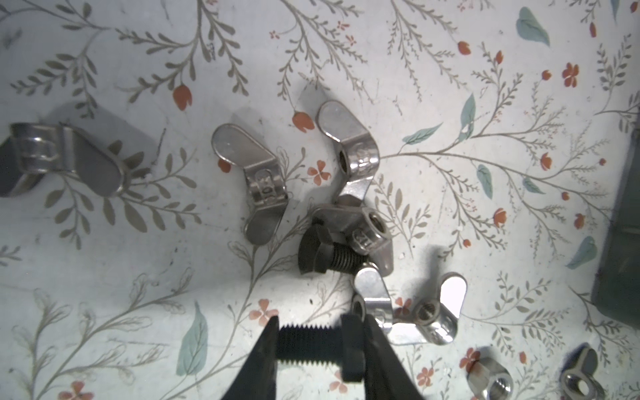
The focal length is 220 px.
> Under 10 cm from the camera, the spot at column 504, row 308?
no
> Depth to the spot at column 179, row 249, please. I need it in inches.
4.3
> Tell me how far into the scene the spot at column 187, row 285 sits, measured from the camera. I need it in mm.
110
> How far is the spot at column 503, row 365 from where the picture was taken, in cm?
16.1
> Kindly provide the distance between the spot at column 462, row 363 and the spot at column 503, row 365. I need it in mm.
38
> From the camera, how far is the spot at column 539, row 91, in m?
0.154
